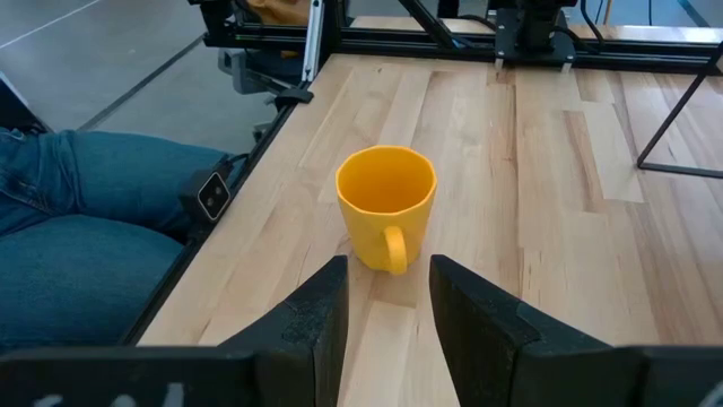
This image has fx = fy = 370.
Fingertips to the yellow mug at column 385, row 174: how far?
259 millimeters
The handle: nearer than 400 millimeters to the end effector's fingertips? Return a boolean.
True
